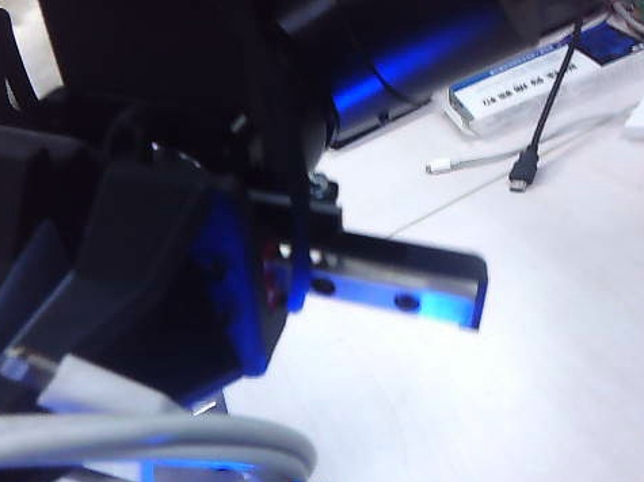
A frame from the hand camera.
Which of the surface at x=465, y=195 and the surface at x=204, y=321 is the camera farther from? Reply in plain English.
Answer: The surface at x=465, y=195, by depth.
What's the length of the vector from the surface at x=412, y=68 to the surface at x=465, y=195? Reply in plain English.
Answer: Just about 14.9 inches.
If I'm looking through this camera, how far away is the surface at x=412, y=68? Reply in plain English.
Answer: It's roughly 7.5 inches from the lens.
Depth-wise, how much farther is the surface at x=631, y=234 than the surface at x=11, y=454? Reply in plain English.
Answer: Close to 14.2 inches.
